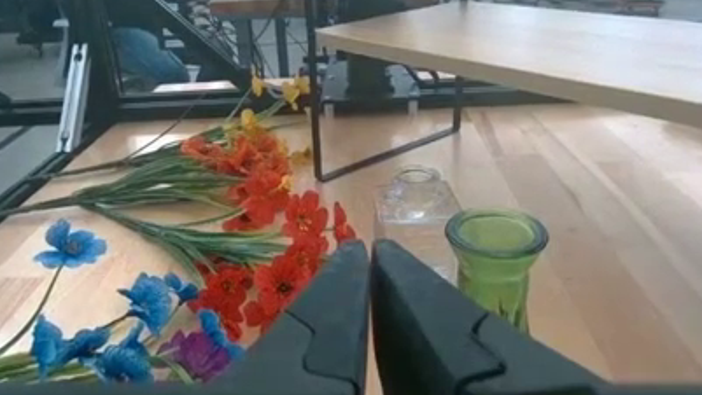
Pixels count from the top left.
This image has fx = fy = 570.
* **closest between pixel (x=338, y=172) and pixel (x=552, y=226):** pixel (x=552, y=226)
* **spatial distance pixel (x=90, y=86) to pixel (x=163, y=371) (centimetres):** 51.3
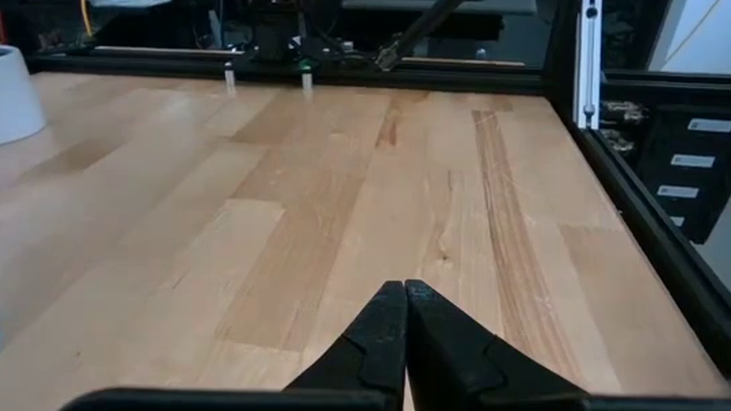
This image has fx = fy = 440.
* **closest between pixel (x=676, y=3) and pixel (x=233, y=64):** pixel (x=233, y=64)
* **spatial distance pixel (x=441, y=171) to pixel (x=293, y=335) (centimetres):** 20.9
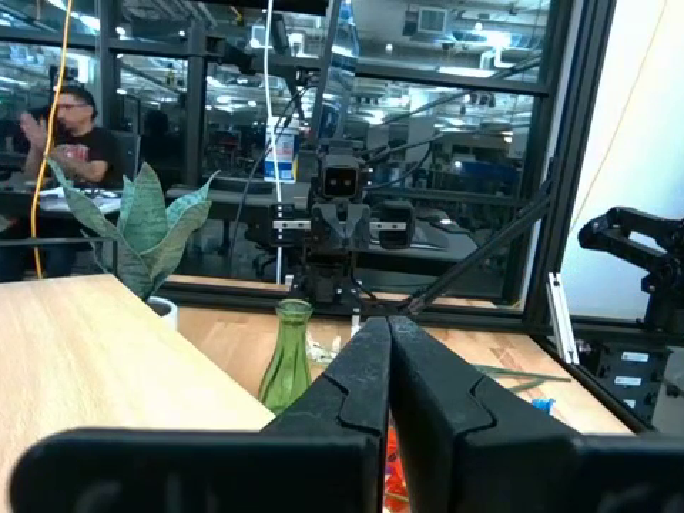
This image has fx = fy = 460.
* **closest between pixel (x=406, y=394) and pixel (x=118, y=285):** pixel (x=406, y=394)
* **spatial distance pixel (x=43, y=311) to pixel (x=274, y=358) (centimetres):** 20.6
